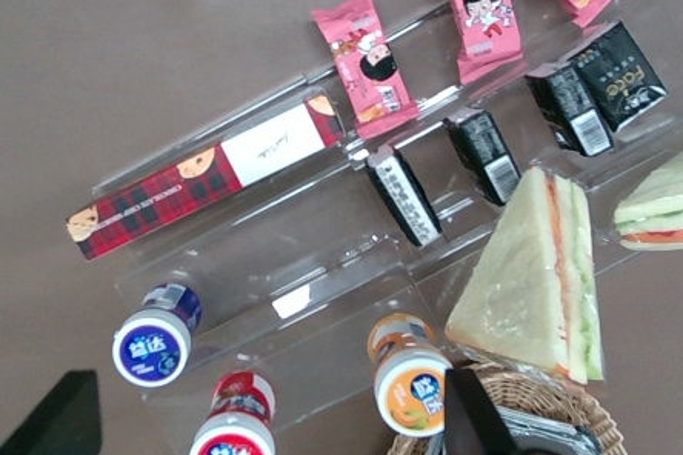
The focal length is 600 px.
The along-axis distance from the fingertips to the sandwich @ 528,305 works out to 0.217 metres.
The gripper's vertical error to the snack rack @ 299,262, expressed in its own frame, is 0.091 metres down.
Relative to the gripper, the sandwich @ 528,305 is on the right.
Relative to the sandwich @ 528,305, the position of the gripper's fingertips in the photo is lower.
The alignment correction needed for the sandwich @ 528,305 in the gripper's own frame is 0.145 metres right and 0.060 metres down.
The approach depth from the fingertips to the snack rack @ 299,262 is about 0.422 metres.
